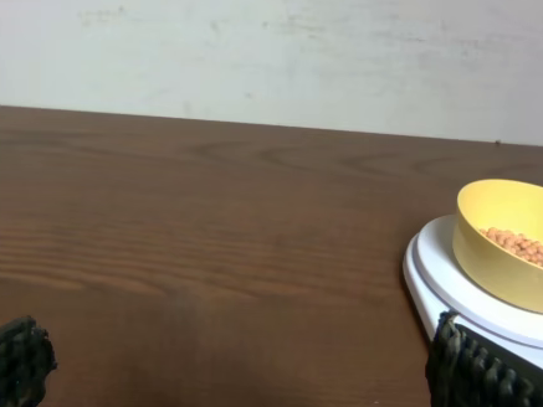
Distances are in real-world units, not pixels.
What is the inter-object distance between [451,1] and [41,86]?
0.562 metres

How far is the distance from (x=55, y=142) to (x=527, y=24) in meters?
0.632

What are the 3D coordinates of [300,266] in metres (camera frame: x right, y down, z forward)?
(0.024, 0.055, 0.356)

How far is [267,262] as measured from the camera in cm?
35.3

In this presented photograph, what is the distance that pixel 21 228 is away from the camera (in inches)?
13.57

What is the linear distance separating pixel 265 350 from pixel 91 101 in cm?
45.6

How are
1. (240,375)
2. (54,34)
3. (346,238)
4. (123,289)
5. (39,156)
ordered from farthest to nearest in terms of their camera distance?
(54,34) → (39,156) → (346,238) → (123,289) → (240,375)

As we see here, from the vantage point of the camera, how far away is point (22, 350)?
0.276 ft

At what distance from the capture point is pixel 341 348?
0.947 ft

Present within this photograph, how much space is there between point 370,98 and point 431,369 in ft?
1.763

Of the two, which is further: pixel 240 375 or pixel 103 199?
pixel 103 199

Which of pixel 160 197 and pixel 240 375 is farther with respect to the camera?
pixel 160 197

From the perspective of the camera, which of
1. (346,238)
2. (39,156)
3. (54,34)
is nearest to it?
(346,238)

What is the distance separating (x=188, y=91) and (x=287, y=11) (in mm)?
170

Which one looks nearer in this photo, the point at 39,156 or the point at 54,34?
the point at 39,156

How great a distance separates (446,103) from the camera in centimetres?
60.8

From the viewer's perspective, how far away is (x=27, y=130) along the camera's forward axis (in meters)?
0.502

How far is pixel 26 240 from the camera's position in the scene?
0.335m

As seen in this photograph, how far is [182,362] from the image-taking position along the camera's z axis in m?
0.260

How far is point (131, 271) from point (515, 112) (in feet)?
1.955

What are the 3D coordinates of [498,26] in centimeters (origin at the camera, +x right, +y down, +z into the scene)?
(30.0, -23.4, 55.3)

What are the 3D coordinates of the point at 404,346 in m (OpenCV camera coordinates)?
(0.095, 0.104, 0.298)

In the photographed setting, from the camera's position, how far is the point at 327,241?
1.280 ft
